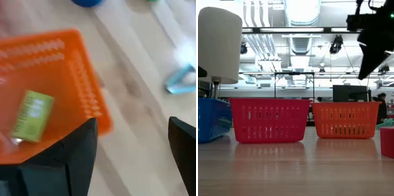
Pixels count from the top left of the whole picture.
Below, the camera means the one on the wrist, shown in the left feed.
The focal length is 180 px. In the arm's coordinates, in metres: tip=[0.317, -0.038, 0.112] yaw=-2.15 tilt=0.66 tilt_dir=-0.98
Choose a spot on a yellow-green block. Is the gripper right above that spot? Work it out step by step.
Yellow-green block: at (31, 117)
Where the gripper would land: (110, 132)
Gap right in the picture ~ -0.078 m
Gap up in the picture ~ 0.016 m
Picture right, in the arm's axes = (cos(yaw), sin(yaw)) = (cos(-2.15), sin(-2.15)) = (-0.547, -0.837)
Picture up, in the arm's axes = (-sin(yaw), cos(yaw)) = (0.837, -0.547)
Move = gap right * picture right + gap up * picture up = -0.078 * (-0.547, -0.837) + 0.016 * (0.837, -0.547) = (0.056, 0.057) m
Goal = tip + move = (0.317, -0.038) + (0.056, 0.057) = (0.373, 0.019) m
Length of the move = sqrt(0.056**2 + 0.057**2) = 0.080 m
Lined up (within 0.02 m)? 0.080 >= 0.02, so no
